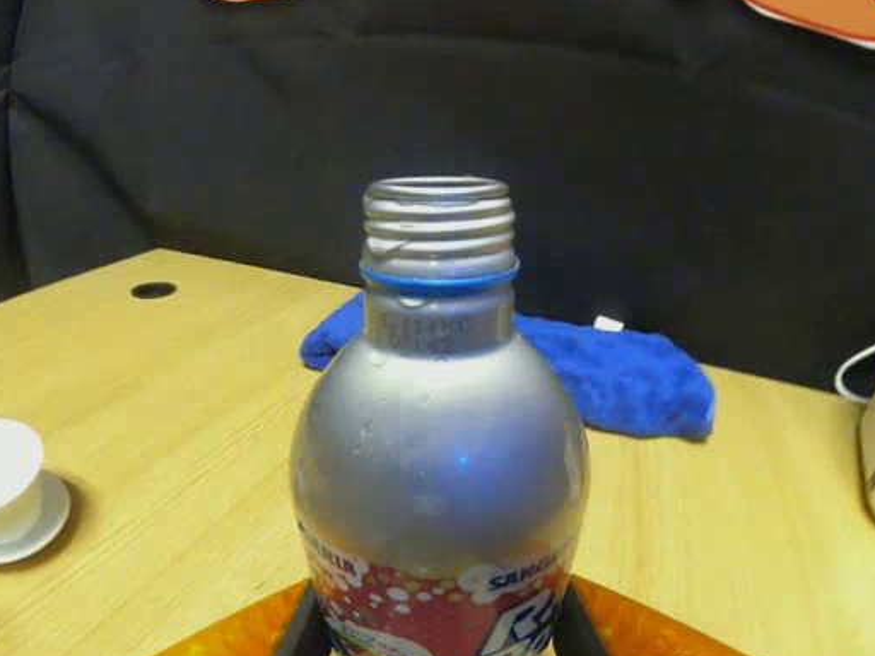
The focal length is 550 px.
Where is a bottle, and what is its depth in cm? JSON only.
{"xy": [438, 443], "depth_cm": 8.7}
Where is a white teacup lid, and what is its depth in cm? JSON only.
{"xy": [5, 456], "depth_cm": 23.7}
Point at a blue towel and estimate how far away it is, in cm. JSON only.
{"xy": [636, 383], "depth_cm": 43.6}
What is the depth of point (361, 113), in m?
0.528
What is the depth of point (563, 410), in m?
0.100
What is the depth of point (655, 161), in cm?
43.6
